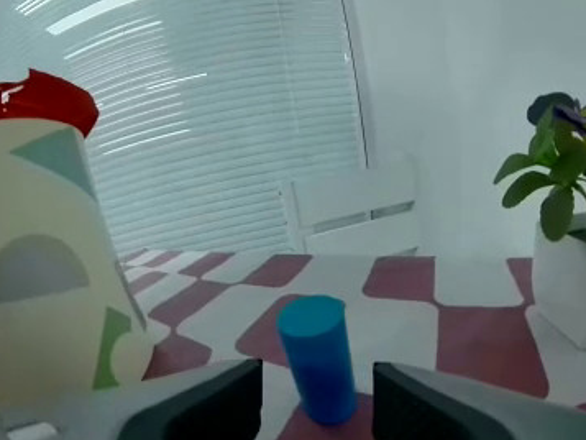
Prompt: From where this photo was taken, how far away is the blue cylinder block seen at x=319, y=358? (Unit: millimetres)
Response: 92

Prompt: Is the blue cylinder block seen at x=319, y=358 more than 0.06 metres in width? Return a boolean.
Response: false

